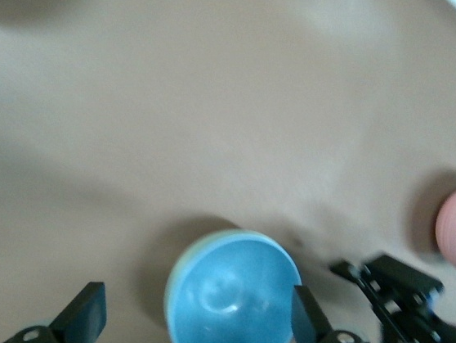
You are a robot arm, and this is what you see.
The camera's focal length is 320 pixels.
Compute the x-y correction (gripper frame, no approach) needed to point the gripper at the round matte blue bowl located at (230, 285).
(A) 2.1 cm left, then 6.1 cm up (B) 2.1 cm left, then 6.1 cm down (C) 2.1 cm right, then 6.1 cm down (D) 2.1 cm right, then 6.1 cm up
(C)
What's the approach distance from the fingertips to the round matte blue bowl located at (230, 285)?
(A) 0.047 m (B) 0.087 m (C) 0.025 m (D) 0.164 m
(D)
